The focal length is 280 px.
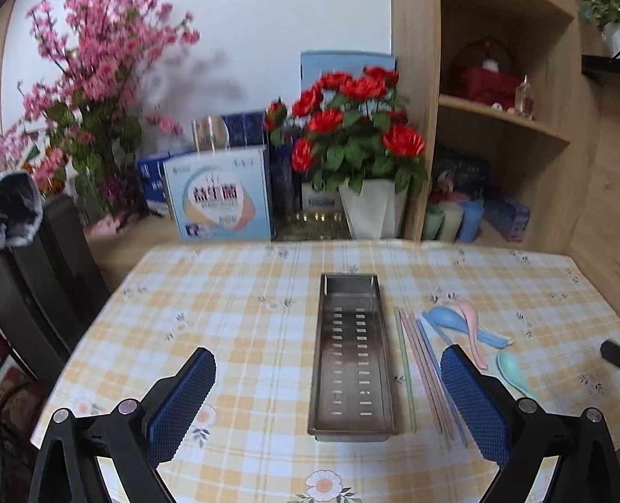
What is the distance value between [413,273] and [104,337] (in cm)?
62.4

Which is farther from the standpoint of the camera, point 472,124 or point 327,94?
point 472,124

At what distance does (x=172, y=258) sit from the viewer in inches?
24.23

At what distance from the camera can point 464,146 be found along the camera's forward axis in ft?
2.595

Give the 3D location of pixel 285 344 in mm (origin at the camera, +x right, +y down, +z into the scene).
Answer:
(-38, 138, 396)

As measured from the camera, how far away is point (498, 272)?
0.530 meters

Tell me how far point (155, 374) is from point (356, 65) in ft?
2.816

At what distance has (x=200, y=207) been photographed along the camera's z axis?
27.24 inches

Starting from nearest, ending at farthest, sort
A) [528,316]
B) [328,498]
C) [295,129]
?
[328,498]
[528,316]
[295,129]

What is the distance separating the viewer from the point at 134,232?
2.723ft

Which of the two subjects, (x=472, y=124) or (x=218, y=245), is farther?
(x=472, y=124)

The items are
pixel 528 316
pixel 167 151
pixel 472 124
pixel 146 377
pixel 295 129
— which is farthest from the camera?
pixel 167 151

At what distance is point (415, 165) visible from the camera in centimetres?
50.2

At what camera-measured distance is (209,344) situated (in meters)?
0.396

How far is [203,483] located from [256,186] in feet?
2.009

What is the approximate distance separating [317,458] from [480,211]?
68.0 cm

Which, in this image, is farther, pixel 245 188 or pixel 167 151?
pixel 167 151

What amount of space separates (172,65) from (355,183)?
0.808 m

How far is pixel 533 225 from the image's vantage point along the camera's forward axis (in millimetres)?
634

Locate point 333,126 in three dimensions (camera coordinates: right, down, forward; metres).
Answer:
(0.038, -0.216, 0.444)

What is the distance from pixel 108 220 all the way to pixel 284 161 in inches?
28.84

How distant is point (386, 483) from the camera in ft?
0.688

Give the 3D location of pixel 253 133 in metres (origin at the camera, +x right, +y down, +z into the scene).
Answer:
(-0.155, -0.321, 0.697)
